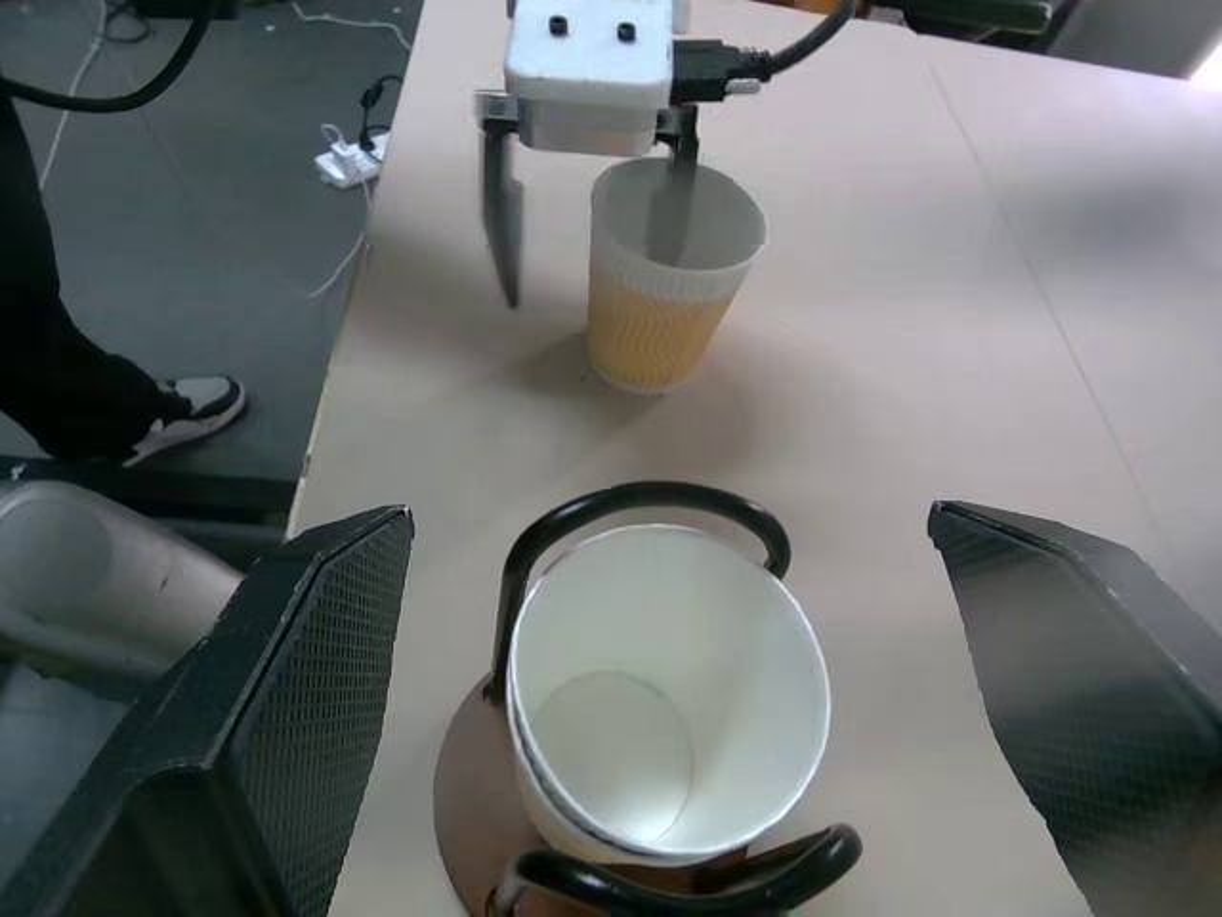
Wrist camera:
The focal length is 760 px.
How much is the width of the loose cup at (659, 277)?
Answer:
I'd put it at 0.063 m.
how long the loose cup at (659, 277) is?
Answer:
Approximately 0.095 m.
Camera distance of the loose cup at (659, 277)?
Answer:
0.285 m.
